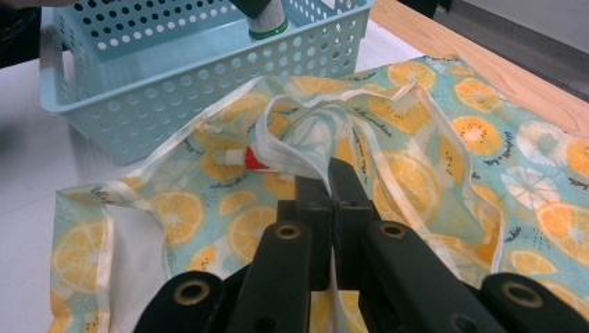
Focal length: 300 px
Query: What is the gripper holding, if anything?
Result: It is pinching the pale edge of the fruit-patterned fabric item.
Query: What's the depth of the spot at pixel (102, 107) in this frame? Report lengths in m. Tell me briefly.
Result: 0.231 m from the camera.
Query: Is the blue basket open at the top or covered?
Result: The blue basket is open at the top.
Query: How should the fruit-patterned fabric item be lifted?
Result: Pinch its edge and lift gently.
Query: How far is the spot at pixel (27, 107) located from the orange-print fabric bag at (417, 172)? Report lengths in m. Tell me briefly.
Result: approx 0.430 m
